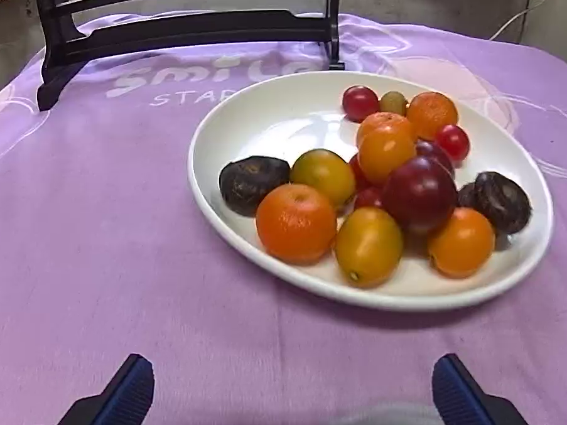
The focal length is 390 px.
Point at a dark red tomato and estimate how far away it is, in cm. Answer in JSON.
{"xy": [453, 139], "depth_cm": 27.0}
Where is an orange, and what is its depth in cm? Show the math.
Position in the image: (296, 219)
Edge pixels: (255, 224), (336, 224)
Span in pixels = 336 - 255 = 81 px
Actual span: about 4.2 cm
Distance from the camera = focal length * actual span / span in pixels = 390 * 4.2 / 81 = 20.2 cm
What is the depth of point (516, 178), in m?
0.260
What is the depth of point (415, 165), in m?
0.187
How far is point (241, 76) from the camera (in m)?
0.372
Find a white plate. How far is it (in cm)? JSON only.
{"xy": [282, 117], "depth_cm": 30.9}
